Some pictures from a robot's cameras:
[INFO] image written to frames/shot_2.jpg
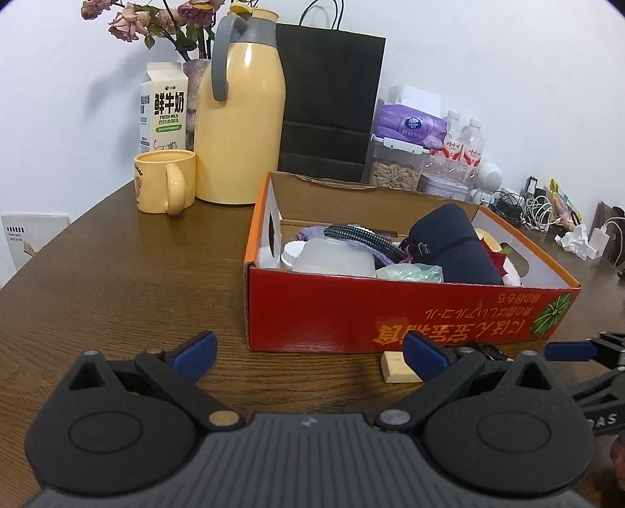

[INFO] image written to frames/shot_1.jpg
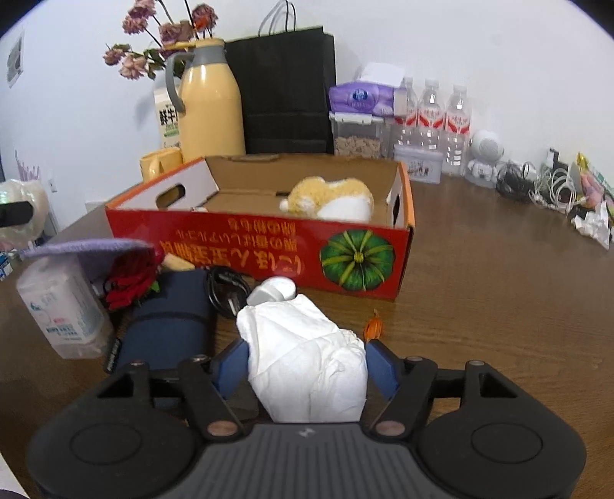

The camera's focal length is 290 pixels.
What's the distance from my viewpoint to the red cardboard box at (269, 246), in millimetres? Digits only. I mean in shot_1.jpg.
236

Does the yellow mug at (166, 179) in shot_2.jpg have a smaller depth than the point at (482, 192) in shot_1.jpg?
yes

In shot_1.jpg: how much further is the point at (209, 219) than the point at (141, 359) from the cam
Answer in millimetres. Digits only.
76

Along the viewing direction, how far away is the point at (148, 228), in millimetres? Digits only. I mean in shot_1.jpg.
262

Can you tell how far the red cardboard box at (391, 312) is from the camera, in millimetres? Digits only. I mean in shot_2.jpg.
182

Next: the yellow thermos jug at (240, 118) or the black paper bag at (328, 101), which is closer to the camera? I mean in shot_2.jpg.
yellow thermos jug

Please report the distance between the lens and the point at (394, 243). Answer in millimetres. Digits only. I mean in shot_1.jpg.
205

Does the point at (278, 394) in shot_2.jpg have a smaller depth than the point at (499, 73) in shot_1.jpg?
yes

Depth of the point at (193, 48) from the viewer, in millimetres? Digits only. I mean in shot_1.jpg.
390

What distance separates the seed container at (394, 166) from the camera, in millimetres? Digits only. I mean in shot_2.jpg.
532

